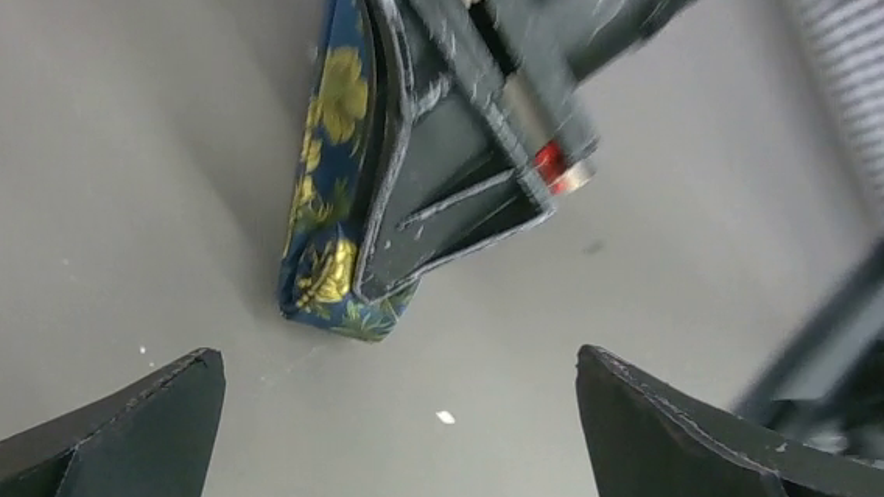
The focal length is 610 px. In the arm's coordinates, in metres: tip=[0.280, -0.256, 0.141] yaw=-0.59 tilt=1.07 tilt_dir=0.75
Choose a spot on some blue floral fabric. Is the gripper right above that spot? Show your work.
Blue floral fabric: pixel (318, 298)
Going straight down, the gripper lands at: (286, 368)
Offset right in the image ≈ 0.003 m
Offset up in the image ≈ 0.026 m
Image right, in the arm's axes = (cos(yaw), sin(yaw)) = (cos(-0.59), sin(-0.59)) = (0.831, -0.556)
Image up, in the arm's axes = (-sin(yaw), cos(yaw)) = (0.556, 0.831)
Move = offset right × image right + offset up × image up = 0.003 × (0.831, -0.556) + 0.026 × (0.556, 0.831) = (0.017, 0.020) m
New position = tip + move = (0.280, -0.256) + (0.017, 0.020) = (0.297, -0.236) m
Distance to move = √(0.017² + 0.020²) = 0.026 m
Lined up (within 0.02 m)? 0.026 ≥ 0.02, so no
